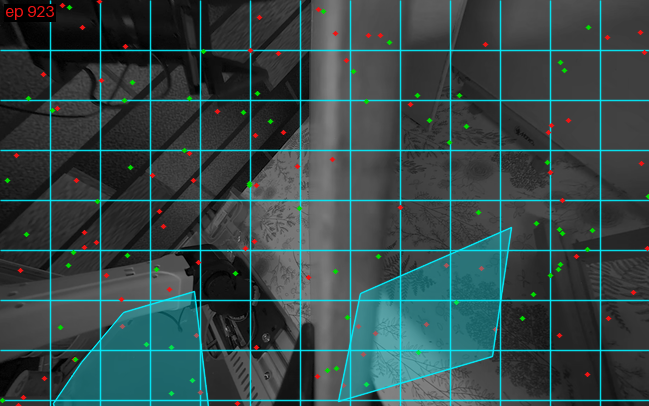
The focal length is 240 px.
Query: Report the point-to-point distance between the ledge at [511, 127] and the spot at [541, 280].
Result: 206 mm
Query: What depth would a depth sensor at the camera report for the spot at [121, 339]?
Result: 564 mm
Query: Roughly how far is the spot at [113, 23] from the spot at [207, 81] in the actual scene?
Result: 84 mm
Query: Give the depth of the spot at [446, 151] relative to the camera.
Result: 438 mm
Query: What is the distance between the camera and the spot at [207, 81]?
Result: 273 mm
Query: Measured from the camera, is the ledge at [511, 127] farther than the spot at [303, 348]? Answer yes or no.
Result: yes
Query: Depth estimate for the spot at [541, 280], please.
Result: 291 mm
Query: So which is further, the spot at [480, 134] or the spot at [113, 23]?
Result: the spot at [480, 134]
